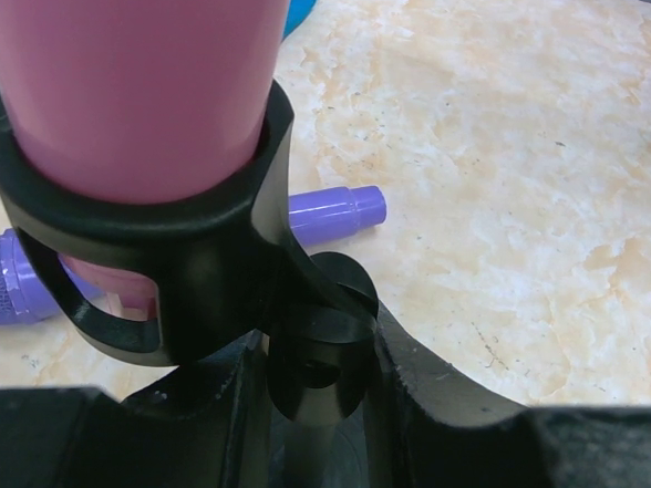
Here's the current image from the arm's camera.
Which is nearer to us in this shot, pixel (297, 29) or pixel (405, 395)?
Pixel (405, 395).

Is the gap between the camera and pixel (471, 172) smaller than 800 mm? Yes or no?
Yes.

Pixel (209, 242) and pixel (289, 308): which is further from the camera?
Pixel (289, 308).

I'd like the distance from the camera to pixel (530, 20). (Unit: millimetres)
479 mm.

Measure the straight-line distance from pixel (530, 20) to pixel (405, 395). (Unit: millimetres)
510 mm.

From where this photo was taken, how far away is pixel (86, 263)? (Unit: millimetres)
73 mm.

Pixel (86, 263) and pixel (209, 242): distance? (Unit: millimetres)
20 mm.

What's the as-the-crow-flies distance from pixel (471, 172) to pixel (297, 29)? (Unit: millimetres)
209 mm.

